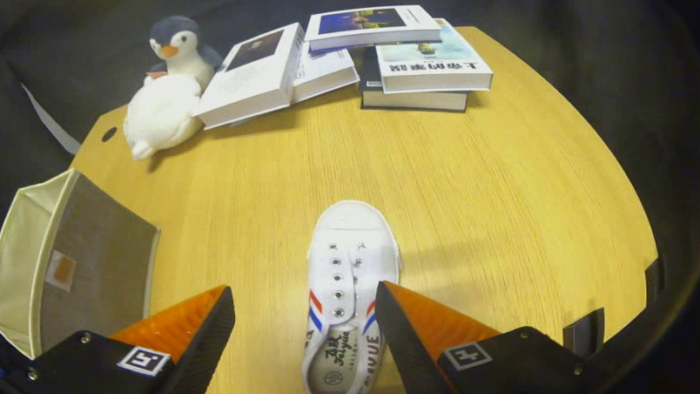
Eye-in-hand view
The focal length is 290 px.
| further back: the surface at 363,128 or the white shoe | the surface at 363,128 |
| the surface at 209,179 distance to camera | 15.5 inches |
| pixel of the storage box | 73,264 |
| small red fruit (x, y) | small red fruit not found |
| toy penguin (x, y) | 182,50 |
